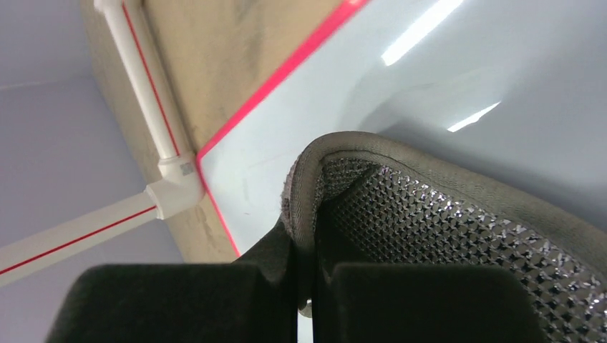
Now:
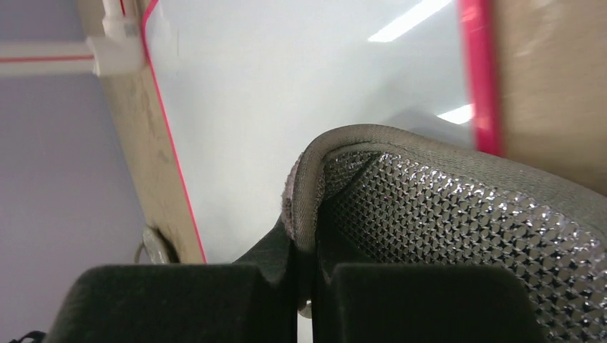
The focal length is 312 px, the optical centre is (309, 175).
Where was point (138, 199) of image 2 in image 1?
hidden
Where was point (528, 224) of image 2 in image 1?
moved
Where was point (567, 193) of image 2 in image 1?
moved
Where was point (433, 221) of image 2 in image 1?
moved
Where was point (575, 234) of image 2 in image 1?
moved
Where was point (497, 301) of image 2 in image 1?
on the gripper
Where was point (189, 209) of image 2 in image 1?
hidden
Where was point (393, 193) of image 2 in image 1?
moved
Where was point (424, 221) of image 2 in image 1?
moved
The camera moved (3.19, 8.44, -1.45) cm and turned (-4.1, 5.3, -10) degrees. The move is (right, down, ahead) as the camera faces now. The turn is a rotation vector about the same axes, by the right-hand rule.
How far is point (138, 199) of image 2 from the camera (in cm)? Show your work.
Same point in image 1: hidden, so can't triangulate
Estimated depth ≈ 62.1 cm
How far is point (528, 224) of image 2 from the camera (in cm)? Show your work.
Same point in image 1: it moved, so can't triangulate
Estimated depth ≈ 8.4 cm
